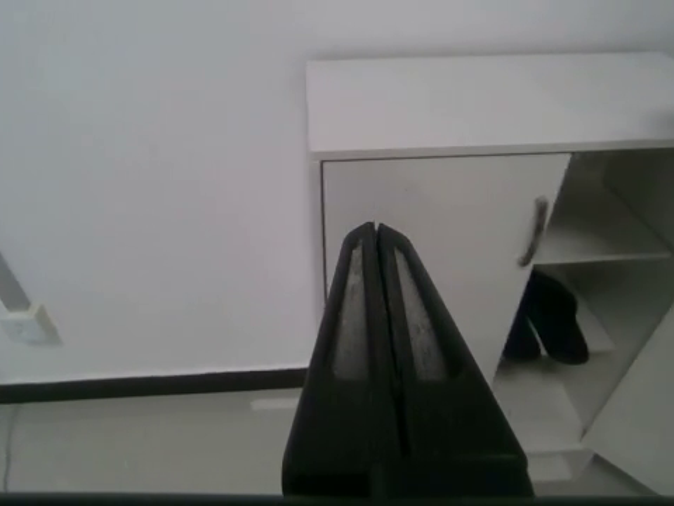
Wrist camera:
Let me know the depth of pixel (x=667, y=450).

74.6 cm

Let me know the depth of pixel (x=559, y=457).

97.9 cm

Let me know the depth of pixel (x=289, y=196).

77.9 cm

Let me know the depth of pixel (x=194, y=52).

62.9 cm

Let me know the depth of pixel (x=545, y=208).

48.1 cm

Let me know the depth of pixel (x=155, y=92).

65.7 cm

